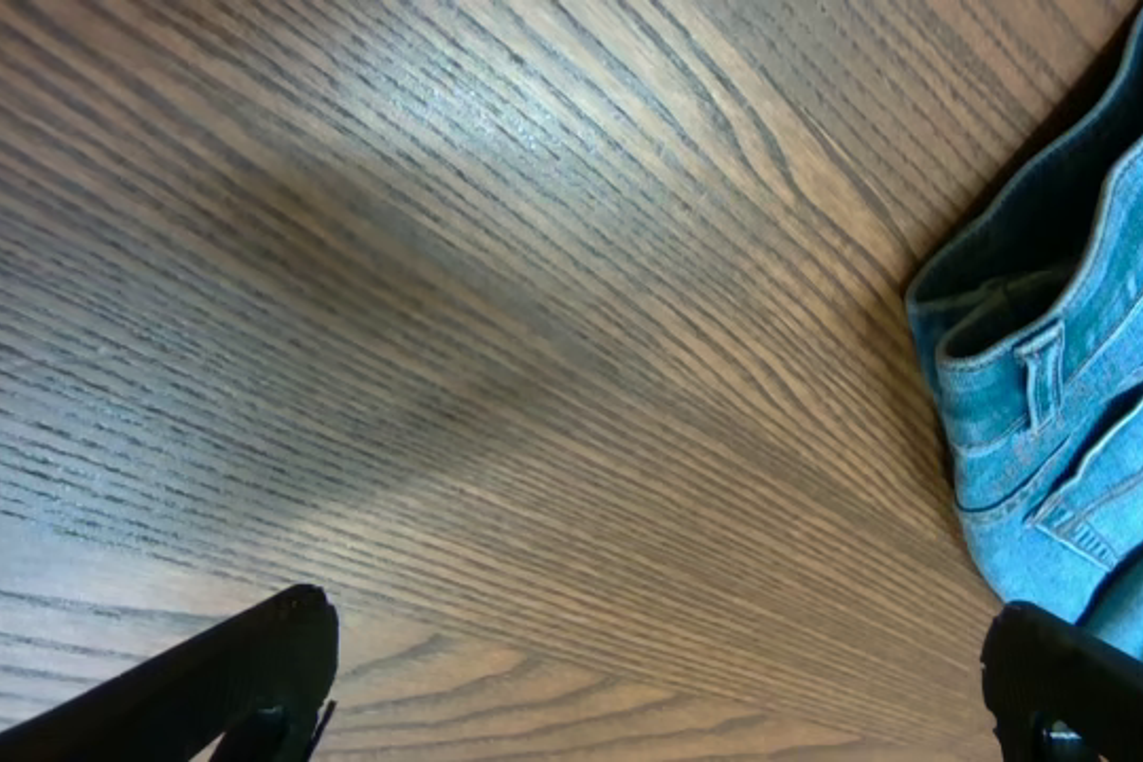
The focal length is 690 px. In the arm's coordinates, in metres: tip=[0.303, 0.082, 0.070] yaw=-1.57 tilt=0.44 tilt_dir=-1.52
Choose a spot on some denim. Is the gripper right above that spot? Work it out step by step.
Denim: at (1116, 299)
Going straight down, the gripper lands at: (510, 387)
Error right in the image: about 0.182 m
Error up in the image: about 0.007 m
Image right, in the arm's axes = (cos(yaw), sin(yaw)) = (cos(-1.57), sin(-1.57)) = (0.001, -1.000)
Image up, in the arm's axes = (-sin(yaw), cos(yaw)) = (1.000, 0.001)
Move = error right * image right + error up * image up = 0.182 * (0.001, -1.000) + 0.007 * (1.000, 0.001) = (0.007, -0.182) m
Goal = tip + move = (0.303, 0.082) + (0.007, -0.182) = (0.310, -0.100) m
Distance to move = sqrt(0.007^2 + (-0.182)^2) = 0.182 m
Lined up (within 0.02 m)? 0.182 >= 0.02, so no
